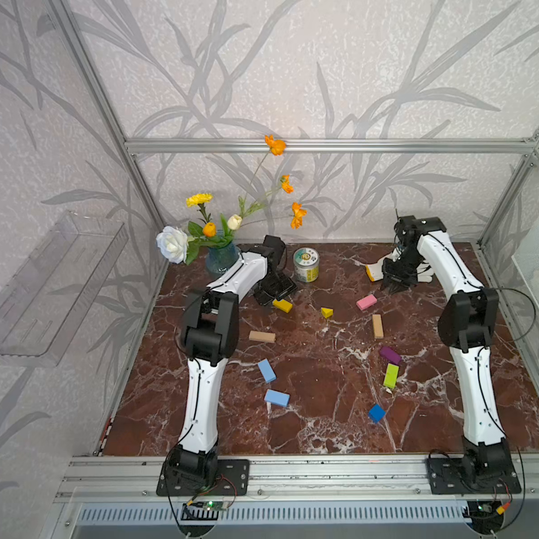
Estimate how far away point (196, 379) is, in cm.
62.5
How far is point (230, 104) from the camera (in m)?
0.893
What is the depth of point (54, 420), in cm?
73.4
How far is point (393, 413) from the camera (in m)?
0.847
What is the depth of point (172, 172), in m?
1.048
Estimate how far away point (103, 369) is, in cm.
90.1
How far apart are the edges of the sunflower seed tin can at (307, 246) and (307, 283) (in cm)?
12.3
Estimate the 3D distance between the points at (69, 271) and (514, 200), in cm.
130.1
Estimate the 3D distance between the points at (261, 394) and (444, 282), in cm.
54.2
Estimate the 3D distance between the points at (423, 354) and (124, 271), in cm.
92.3
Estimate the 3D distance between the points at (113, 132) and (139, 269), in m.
0.419
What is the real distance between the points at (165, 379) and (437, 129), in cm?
103.9
